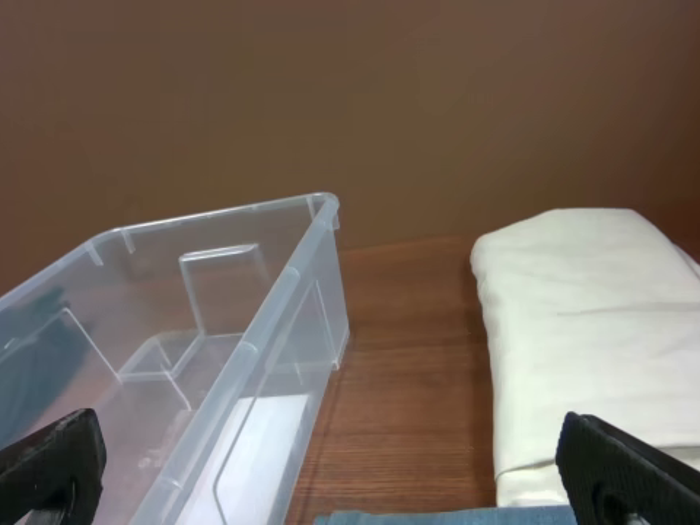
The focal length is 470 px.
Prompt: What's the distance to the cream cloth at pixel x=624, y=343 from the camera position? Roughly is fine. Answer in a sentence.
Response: I'd estimate 31 cm.

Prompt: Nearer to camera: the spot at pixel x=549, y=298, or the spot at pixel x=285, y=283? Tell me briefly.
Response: Looks like the spot at pixel x=285, y=283.

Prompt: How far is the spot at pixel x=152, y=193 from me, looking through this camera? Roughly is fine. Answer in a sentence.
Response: The depth is 64 cm.

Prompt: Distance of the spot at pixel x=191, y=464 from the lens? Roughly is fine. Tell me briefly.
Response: Roughly 18 cm from the viewpoint.

